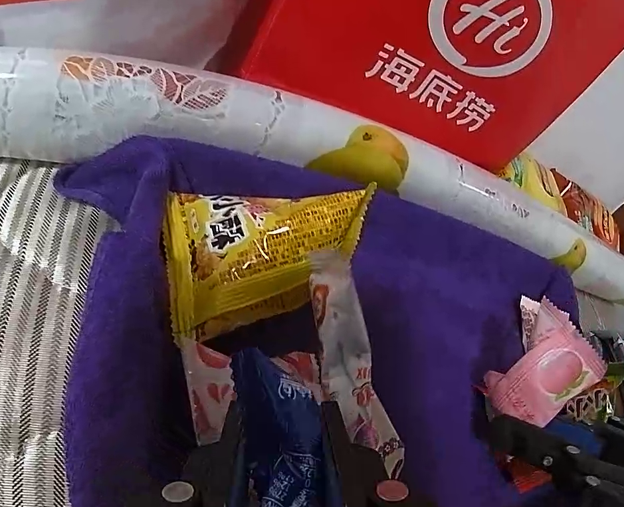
Query: Need depth of the spot at (422, 295) from the camera.
Result: about 24.9 cm
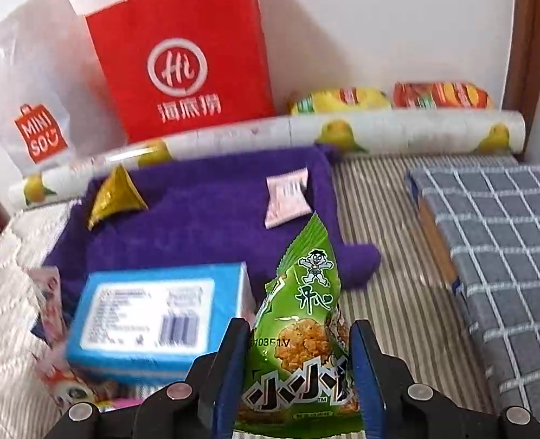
Query: Need depth of the spot at (324, 195) from the camera.
Result: about 36.3 cm
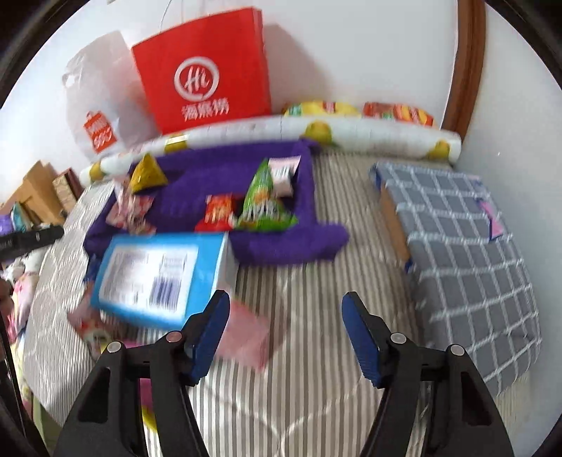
Query: Need depth of the spot at (368, 363) from the camera.
Result: about 7.0 cm
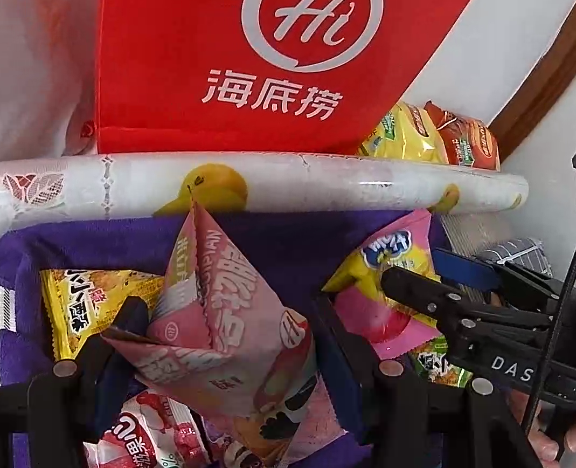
Query: Need depth of the spot at (178, 325) from the camera.
Result: about 8.8 cm
